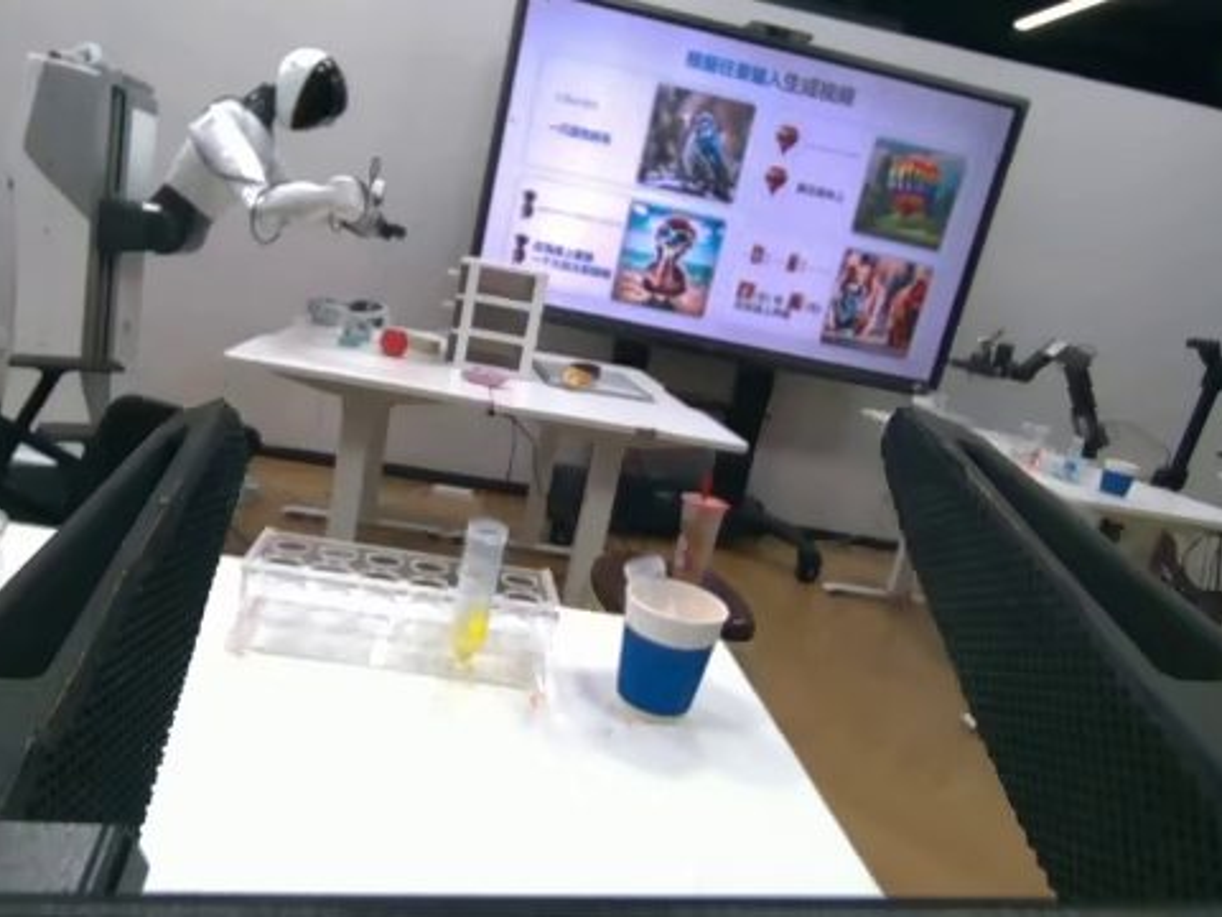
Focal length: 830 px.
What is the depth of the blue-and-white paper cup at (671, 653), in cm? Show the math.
Real size ≈ 10.4 cm
Edge pixels: (665, 714), (679, 582)
Size in the image = √((679 − 665)² + (714 − 582)²) = 133 px
Depth = focal length × real size ÷ size in the image = 830 × 10.4 ÷ 133 = 64.9 cm
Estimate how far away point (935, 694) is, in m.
2.442
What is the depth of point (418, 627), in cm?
64.8
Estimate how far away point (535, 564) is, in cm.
291.0
